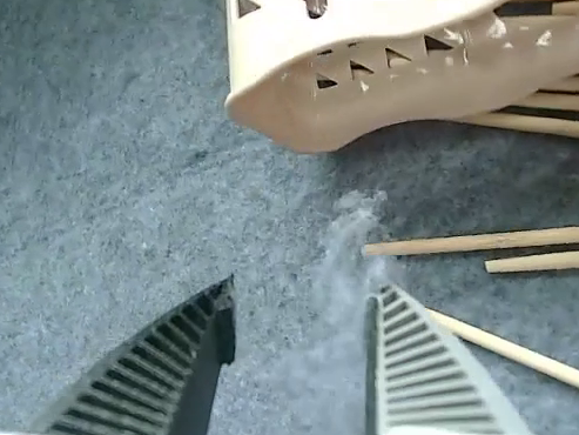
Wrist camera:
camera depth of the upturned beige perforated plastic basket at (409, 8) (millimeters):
140
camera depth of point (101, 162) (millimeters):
302
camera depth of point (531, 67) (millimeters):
197
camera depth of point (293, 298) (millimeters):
241
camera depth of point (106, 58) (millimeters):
306
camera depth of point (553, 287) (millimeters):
196
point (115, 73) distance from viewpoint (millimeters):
302
